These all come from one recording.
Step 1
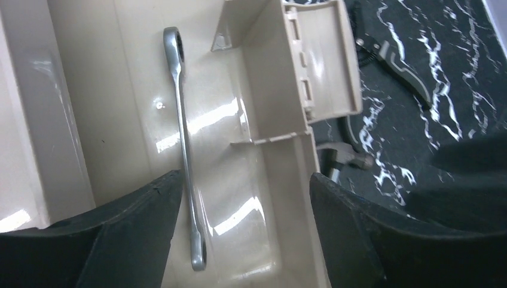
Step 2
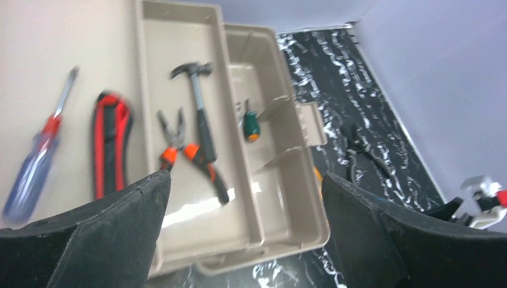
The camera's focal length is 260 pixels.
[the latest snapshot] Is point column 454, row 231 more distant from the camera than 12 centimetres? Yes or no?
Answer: no
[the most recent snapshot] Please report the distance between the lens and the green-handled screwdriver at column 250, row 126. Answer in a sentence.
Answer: Looking through the camera, the green-handled screwdriver at column 250, row 126 is about 52.9 centimetres away.
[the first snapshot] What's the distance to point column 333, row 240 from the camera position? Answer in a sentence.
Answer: The range from the camera to point column 333, row 240 is 11.0 centimetres.
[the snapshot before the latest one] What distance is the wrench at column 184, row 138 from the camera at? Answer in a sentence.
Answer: The depth of the wrench at column 184, row 138 is 26.6 centimetres.
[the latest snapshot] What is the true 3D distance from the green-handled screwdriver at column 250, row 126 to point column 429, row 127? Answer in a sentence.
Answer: Going straight from the green-handled screwdriver at column 250, row 126 to point column 429, row 127 covers 52.4 centimetres.
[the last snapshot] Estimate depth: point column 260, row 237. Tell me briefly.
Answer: Point column 260, row 237 sits 32.1 centimetres from the camera.
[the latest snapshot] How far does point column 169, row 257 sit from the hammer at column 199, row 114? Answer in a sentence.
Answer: As the crow flies, the hammer at column 199, row 114 to point column 169, row 257 is 19.2 centimetres.
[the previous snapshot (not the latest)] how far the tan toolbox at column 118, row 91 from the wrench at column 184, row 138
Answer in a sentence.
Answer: A string stretched from the tan toolbox at column 118, row 91 to the wrench at column 184, row 138 would measure 7.8 centimetres.
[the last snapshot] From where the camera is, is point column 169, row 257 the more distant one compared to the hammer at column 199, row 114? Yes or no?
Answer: no
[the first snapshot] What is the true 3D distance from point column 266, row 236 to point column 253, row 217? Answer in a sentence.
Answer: The direct distance between point column 266, row 236 and point column 253, row 217 works out to 2.5 centimetres.
